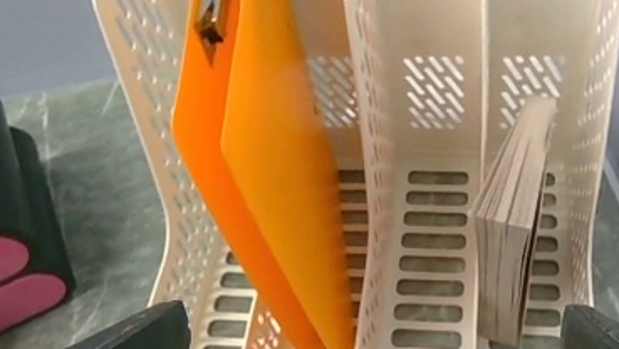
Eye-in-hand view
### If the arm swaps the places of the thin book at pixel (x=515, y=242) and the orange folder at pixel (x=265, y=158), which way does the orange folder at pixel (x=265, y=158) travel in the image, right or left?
Right.

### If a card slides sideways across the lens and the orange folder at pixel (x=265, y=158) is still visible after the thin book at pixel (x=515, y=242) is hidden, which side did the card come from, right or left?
Right.

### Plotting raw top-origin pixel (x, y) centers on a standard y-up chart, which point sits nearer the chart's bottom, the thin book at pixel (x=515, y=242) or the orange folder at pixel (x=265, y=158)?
The orange folder.

